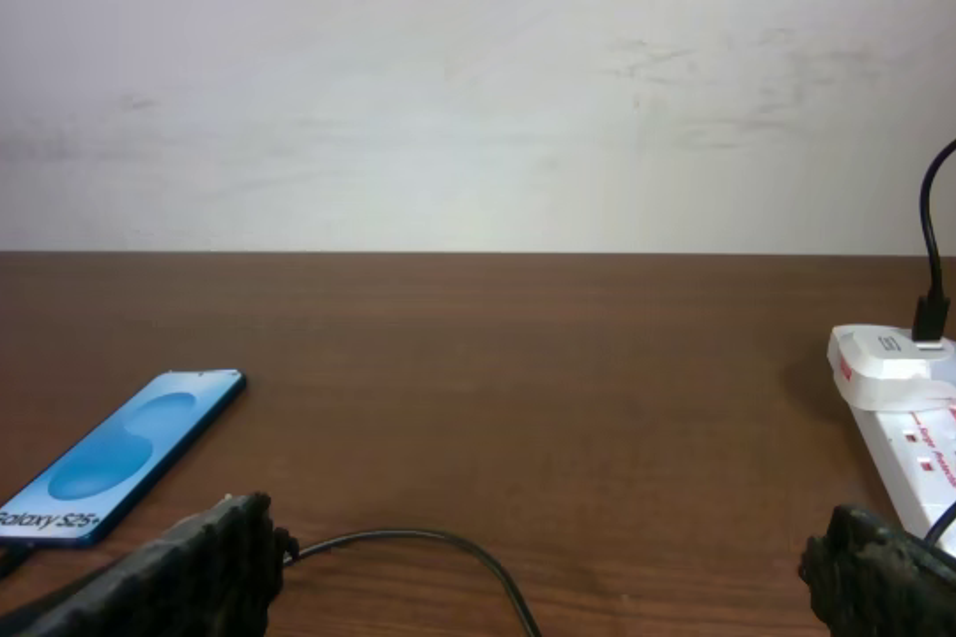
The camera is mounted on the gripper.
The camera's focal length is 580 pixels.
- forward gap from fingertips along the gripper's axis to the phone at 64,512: 17cm
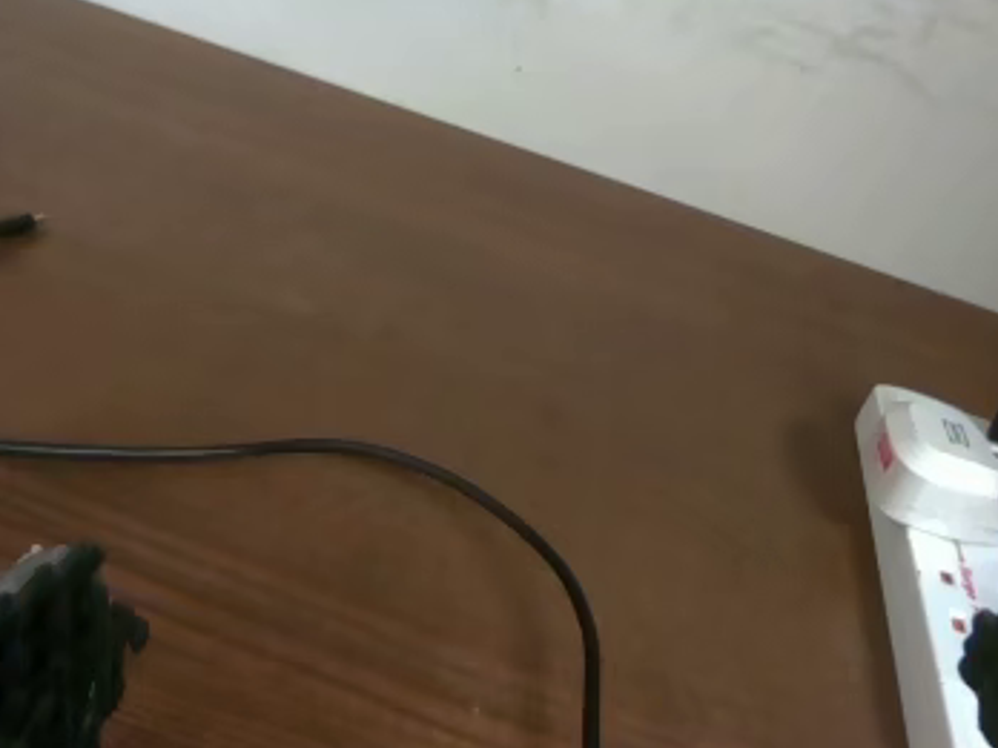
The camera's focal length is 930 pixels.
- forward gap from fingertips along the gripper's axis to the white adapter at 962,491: 21cm
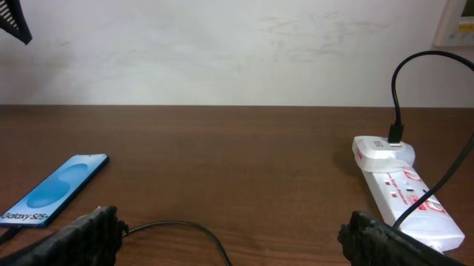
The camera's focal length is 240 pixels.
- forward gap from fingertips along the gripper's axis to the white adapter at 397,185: 18cm
